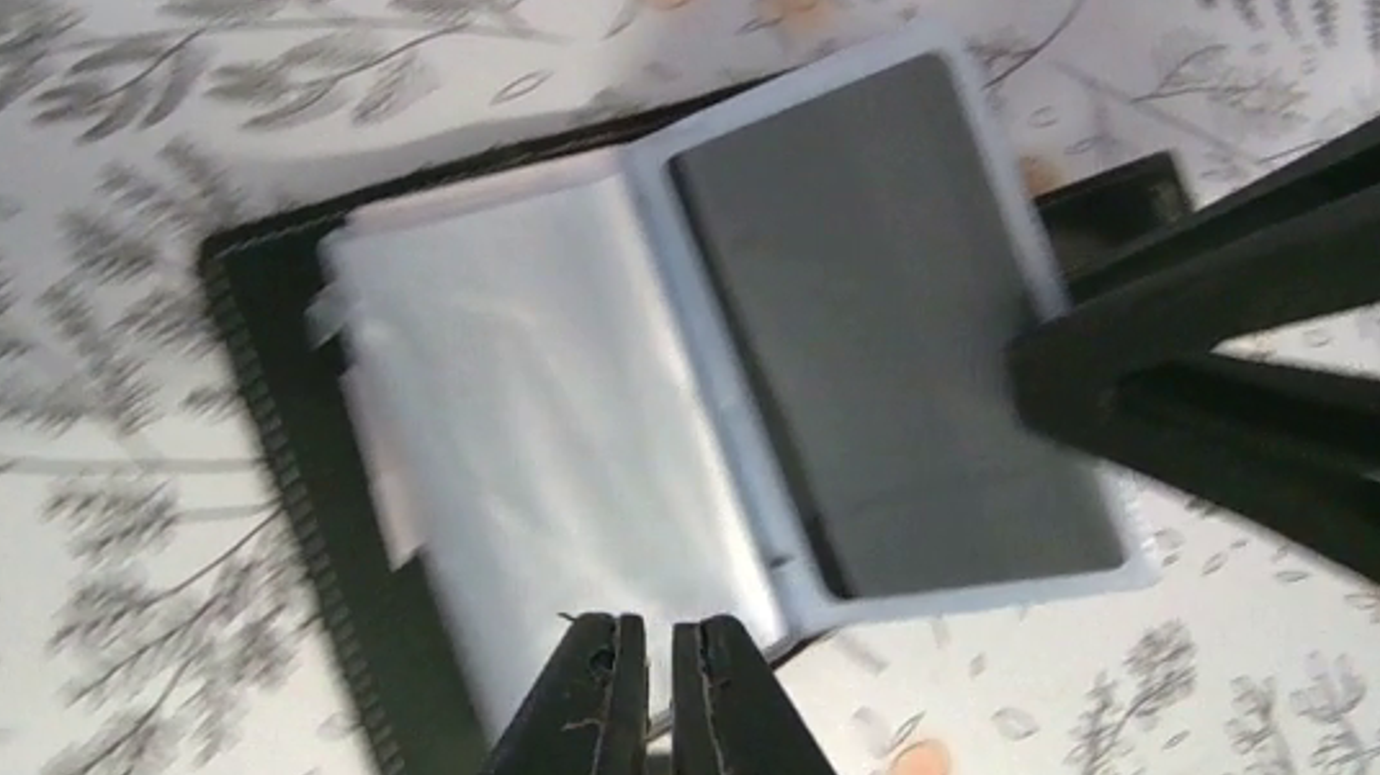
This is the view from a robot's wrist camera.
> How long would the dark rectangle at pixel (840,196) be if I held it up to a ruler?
0.085 metres.
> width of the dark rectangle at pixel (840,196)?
0.049 metres.
